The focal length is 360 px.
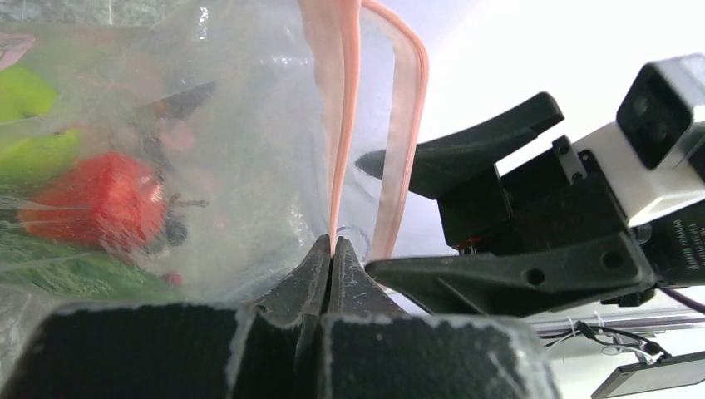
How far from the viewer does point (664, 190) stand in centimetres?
17.1

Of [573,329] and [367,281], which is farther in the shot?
[573,329]

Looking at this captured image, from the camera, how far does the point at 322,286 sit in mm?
94

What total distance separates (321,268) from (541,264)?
0.117m

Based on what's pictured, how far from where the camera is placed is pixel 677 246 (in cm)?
20.5

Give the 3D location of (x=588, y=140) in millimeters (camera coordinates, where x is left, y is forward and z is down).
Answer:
(-138, 207, -36)

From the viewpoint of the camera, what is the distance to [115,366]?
0.100 ft

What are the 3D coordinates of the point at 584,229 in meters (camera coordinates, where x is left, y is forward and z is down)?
(-0.120, 0.183, 0.014)

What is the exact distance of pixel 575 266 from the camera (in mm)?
161

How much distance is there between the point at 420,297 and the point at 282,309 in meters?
0.131

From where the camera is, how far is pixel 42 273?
0.288m

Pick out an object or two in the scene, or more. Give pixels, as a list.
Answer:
- zipper [342, 125]
- bag [241, 166]

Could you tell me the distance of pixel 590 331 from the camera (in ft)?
1.995

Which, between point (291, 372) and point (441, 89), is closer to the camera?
point (291, 372)

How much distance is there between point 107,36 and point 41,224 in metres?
0.218

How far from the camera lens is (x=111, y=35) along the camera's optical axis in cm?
38.7

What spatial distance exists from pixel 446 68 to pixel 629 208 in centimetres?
59.1

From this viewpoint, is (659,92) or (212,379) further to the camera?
(659,92)
